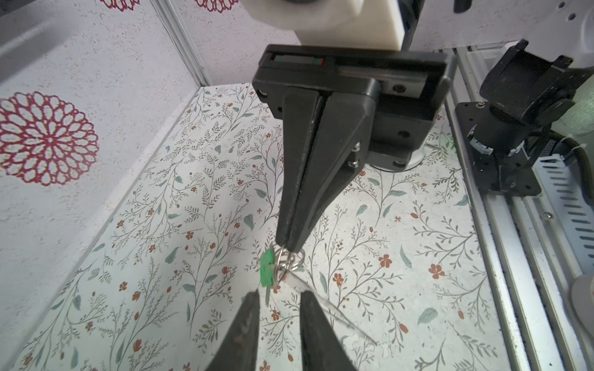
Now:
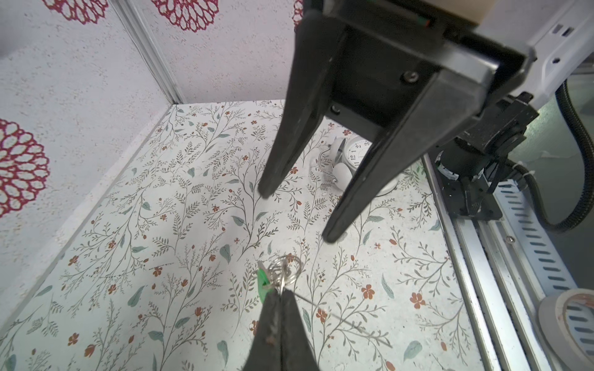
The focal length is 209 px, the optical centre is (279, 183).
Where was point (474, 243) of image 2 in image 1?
[505, 218]
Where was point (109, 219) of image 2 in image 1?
[147, 190]
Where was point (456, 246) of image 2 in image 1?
[484, 222]
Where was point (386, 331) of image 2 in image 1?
[402, 297]
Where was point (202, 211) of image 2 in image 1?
[228, 184]
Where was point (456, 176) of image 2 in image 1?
[490, 150]
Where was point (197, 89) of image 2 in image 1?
[223, 71]
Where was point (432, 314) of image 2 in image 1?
[452, 284]
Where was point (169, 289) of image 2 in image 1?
[199, 250]
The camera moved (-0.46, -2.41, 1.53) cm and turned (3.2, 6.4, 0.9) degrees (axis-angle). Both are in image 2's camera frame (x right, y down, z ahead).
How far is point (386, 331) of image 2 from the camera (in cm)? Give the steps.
Match in image 1: (402, 297)
Lens distortion: small, but non-square pixels can throw off triangulation
Depth by eye: about 27.1 cm
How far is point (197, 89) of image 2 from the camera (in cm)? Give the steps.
Match in image 1: (223, 71)
Lens distortion: small, but non-square pixels can throw off triangulation
Depth by eye: about 72.6 cm
